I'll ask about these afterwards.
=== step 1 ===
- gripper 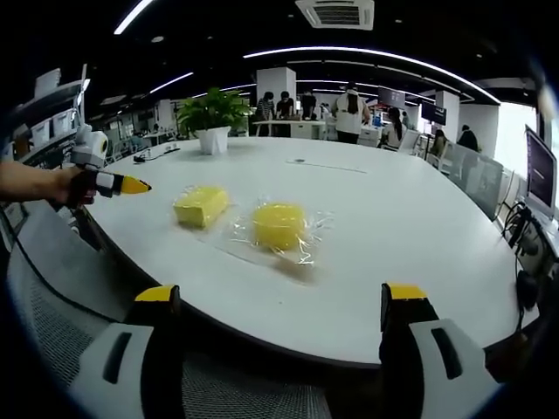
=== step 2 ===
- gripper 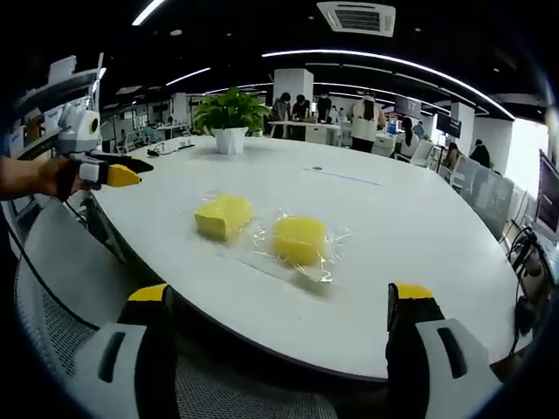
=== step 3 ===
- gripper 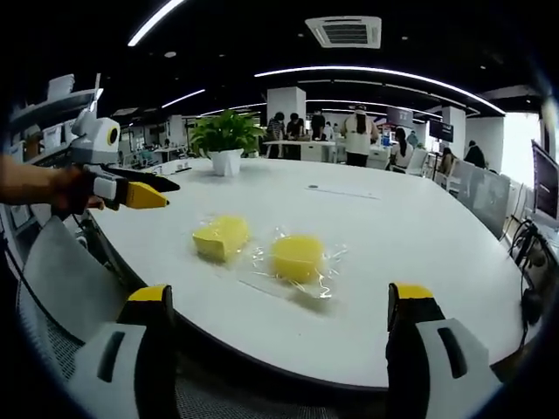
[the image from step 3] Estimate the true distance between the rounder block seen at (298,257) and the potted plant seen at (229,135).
Roughly 70.2 cm.

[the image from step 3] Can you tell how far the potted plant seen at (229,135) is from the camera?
Roughly 77.3 cm.

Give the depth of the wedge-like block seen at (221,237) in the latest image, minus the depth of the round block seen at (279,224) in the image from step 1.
4.5 cm.

